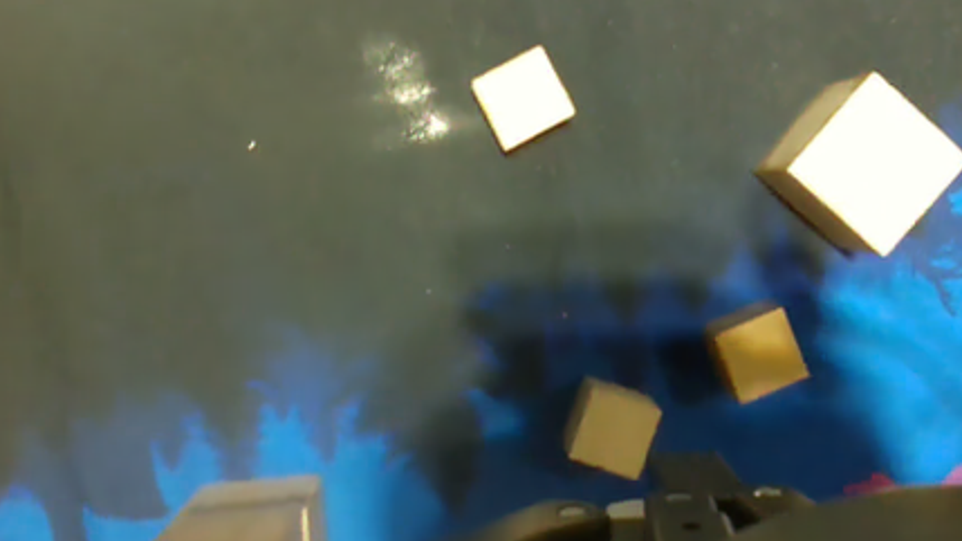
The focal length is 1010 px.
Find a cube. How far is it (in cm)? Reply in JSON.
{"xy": [615, 420], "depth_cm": 40.3}
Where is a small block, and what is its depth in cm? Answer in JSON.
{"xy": [759, 360], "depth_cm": 40.6}
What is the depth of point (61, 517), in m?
0.423
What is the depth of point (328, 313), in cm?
42.4
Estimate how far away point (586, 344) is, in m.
0.431
